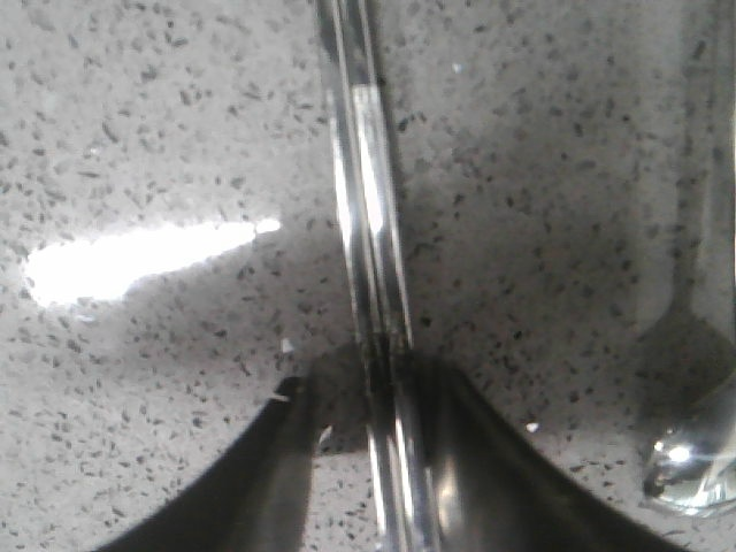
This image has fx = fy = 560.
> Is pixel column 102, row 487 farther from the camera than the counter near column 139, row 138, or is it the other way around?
Pixel column 102, row 487, it's more distant.
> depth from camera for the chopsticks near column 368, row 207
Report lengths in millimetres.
About 115mm.
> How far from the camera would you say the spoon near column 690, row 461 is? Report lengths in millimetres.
It's about 134mm away.
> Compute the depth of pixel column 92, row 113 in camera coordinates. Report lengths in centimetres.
10.9cm, roughly.
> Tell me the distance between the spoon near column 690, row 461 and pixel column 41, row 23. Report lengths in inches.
Straight line: 6.5in.
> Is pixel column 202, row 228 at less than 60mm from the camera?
Nope.
